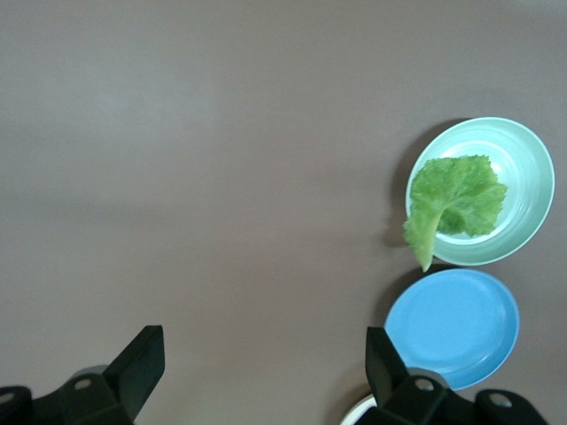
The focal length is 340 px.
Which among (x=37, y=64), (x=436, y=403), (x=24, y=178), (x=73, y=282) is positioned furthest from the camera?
(x=73, y=282)

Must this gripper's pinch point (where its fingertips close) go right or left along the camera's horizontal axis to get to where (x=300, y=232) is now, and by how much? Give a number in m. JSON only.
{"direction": "right", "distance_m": 0.031}

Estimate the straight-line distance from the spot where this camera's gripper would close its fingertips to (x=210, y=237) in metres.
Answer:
0.335

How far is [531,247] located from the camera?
497 millimetres

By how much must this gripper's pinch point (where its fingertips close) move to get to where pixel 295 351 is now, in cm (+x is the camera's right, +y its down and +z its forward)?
(2.4, 14.6, 36.4)

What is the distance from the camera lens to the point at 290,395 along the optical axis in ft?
1.790

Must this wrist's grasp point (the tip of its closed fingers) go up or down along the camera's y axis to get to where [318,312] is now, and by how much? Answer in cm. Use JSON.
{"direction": "down", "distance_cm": 8.1}

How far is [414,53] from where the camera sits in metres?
0.436

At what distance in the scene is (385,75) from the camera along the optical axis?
441 millimetres

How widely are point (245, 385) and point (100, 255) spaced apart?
297 mm

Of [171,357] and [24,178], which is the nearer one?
[24,178]

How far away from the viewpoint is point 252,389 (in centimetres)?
54.2

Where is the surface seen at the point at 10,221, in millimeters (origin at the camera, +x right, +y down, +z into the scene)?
(-385, 8, 474)

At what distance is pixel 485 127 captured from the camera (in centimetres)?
44.3

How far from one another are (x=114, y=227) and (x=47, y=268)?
12.1cm

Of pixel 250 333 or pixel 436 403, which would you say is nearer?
pixel 436 403

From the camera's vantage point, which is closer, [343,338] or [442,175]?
[442,175]

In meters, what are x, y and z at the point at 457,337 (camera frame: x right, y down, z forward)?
(0.262, 0.186, 0.521)

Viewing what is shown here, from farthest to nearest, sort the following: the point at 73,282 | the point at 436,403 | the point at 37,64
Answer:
the point at 73,282
the point at 37,64
the point at 436,403

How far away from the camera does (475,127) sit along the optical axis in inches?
17.43

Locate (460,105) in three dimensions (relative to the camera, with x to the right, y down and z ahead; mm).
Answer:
(230, -147, 452)

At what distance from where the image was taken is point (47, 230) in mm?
478

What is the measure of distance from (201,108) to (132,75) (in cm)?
9.5

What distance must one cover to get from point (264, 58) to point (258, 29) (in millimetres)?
35

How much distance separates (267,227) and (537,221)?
36.8 centimetres

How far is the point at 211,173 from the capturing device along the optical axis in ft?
1.524

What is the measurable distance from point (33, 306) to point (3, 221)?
0.131 m
